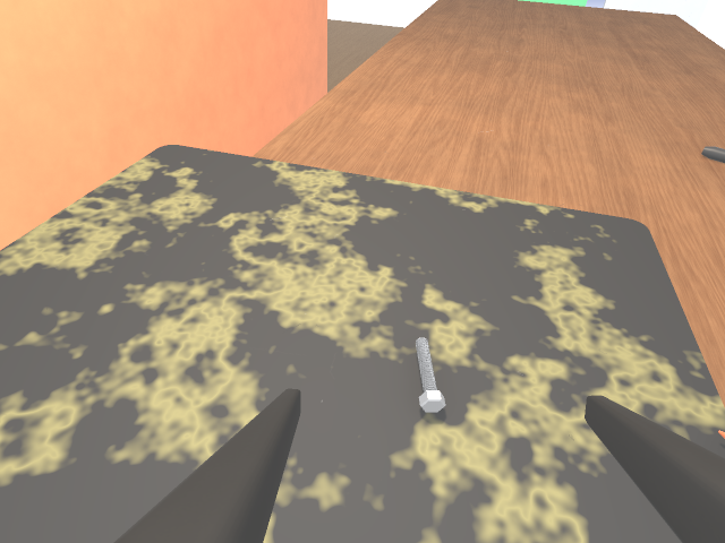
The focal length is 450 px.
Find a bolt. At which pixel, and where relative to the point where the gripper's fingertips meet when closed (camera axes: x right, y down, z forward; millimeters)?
(431, 395), offset (4, 10, 46)

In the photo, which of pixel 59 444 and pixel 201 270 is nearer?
pixel 59 444

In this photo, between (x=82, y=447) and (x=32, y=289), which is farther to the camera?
(x=32, y=289)

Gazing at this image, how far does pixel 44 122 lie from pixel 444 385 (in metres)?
0.588

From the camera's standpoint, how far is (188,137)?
810mm

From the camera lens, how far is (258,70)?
99.3 centimetres

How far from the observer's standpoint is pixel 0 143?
0.498 metres

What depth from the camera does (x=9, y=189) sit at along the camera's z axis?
51.9 cm

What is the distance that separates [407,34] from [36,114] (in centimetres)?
55.9

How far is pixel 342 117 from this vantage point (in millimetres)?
452

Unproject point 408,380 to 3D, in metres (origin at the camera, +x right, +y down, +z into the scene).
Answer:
(0.021, 0.049, 0.202)

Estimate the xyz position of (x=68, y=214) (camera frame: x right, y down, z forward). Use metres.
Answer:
(-0.192, -0.037, 0.294)

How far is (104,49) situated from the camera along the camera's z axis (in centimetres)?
60.1

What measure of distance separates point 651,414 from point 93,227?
1.051 feet

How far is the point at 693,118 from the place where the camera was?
1.625 ft

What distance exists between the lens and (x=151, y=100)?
2.303 ft

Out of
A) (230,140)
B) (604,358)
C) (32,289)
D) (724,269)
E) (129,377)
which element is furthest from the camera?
(230,140)

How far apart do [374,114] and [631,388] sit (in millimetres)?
351
